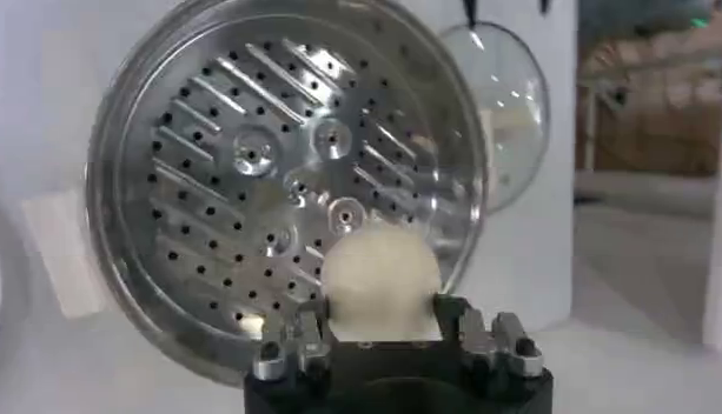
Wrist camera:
### Please determine how far apart the spot at <422, 28> and the bun at pixel <378, 275> are.
About 19.9 centimeters

### The spot at <614, 251> and the spot at <258, 166>: distance?
About 105.7 centimeters

### The bun at pixel <378, 275> or the spot at <207, 29>, which one's closer?
The bun at pixel <378, 275>

### In three-dimensional space, how far apart are the spot at <231, 62> and the spot at <558, 117>?
About 56.3 centimeters

